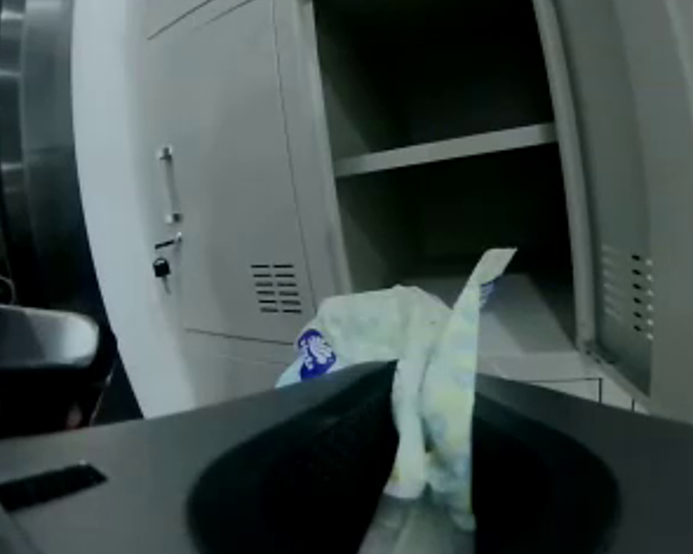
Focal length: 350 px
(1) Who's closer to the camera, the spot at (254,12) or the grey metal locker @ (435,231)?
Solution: spot at (254,12)
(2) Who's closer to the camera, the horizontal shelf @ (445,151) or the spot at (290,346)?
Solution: horizontal shelf @ (445,151)
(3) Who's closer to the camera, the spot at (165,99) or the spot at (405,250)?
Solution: spot at (165,99)
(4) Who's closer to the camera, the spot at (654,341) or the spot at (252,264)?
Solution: spot at (654,341)
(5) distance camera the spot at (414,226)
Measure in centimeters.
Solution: 73.1
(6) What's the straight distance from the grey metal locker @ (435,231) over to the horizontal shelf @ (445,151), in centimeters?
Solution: 40.8
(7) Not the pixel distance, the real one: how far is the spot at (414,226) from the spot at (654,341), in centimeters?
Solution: 57.2
